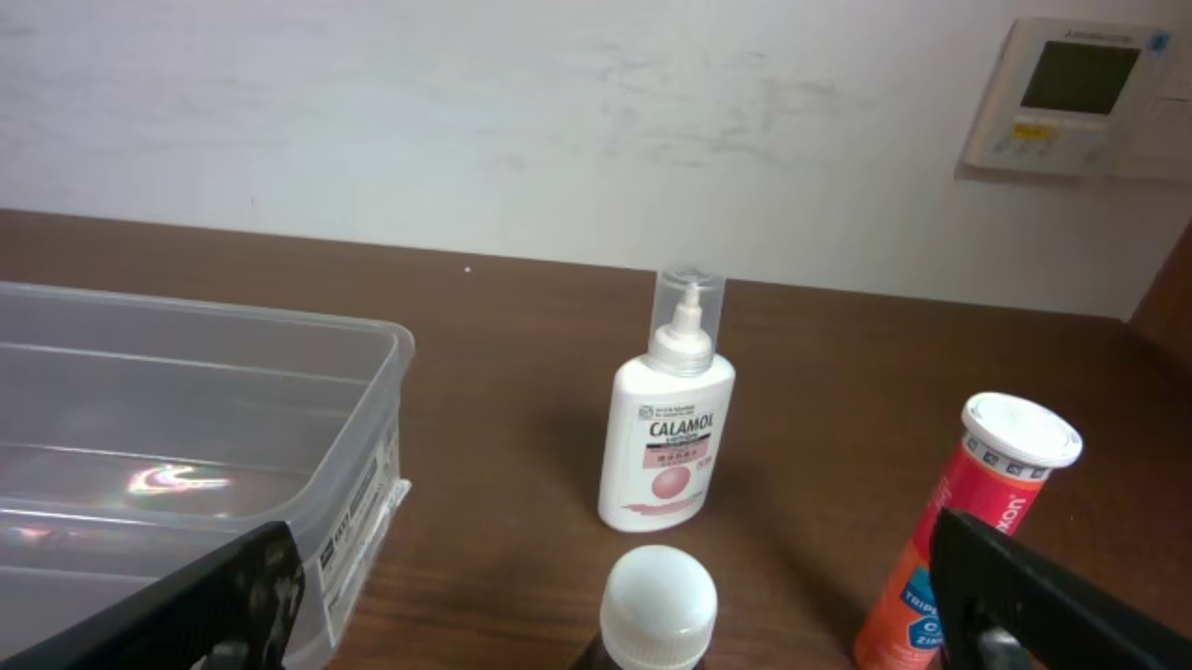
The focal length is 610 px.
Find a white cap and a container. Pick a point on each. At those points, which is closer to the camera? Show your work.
White cap: at (660, 592), depth ≈ 16.0 cm
Container: at (200, 415), depth ≈ 31.7 cm
Compare the depths: 16.0 < 31.7
Closer: white cap
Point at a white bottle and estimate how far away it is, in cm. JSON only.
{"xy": [673, 384], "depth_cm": 27.7}
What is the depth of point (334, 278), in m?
0.548
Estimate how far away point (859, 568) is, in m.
0.315
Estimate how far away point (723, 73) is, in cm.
54.0
